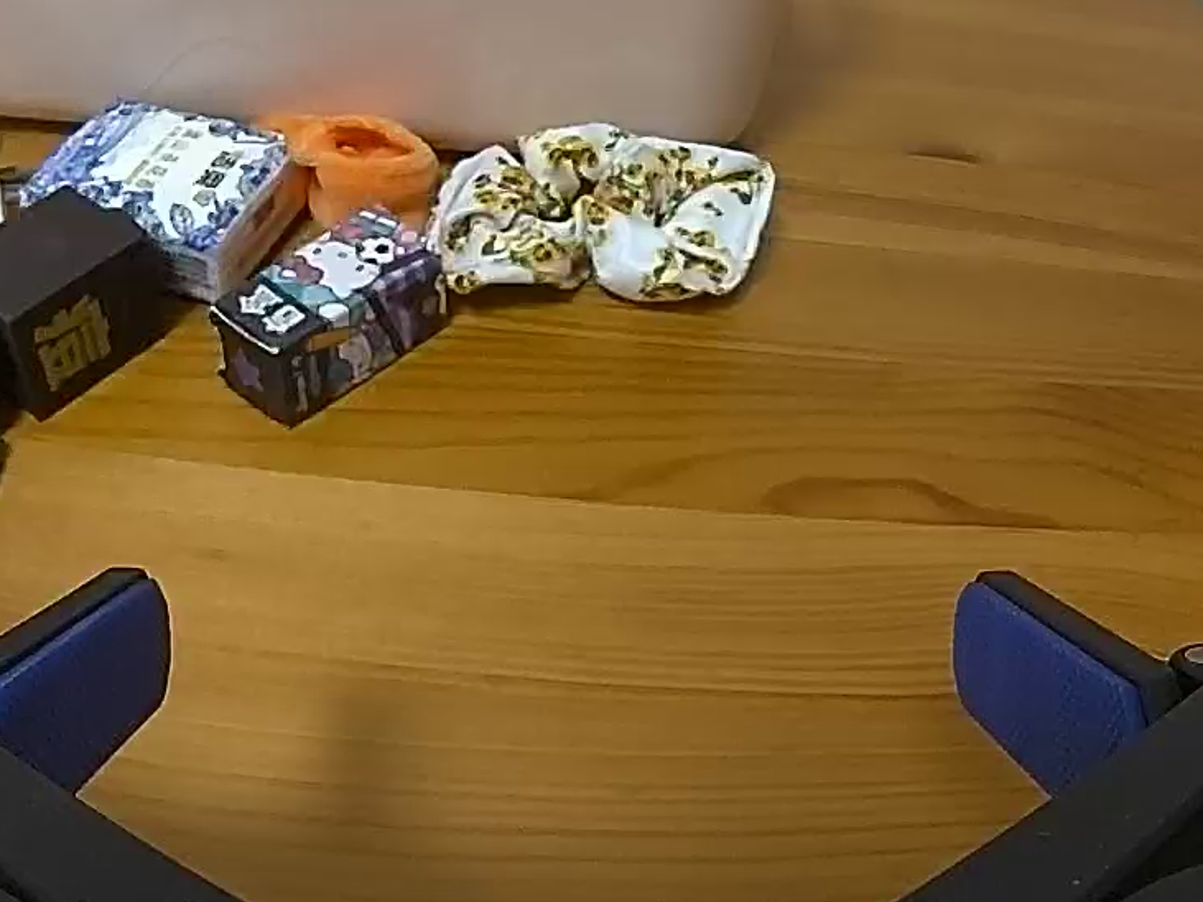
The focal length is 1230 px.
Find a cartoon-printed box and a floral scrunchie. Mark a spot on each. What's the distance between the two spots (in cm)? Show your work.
Cartoon-printed box: at (341, 328), depth ≈ 26.5 cm
Floral scrunchie: at (613, 213), depth ≈ 30.1 cm
Difference in the image plane ≈ 6.6 cm
Depth difference = 30.1 - 26.5 = 3.6 cm
Total distance = sqrt(difference in the image plane^2 + depth difference^2) = sqrt(6.6^2 + 3.6^2) = 7.5 cm
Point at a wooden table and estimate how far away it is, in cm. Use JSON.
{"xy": [917, 328], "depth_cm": 30.8}
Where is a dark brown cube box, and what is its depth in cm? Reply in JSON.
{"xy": [78, 320], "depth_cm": 25.9}
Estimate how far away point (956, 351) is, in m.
0.303
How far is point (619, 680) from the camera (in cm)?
22.6
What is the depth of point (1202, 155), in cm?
38.7
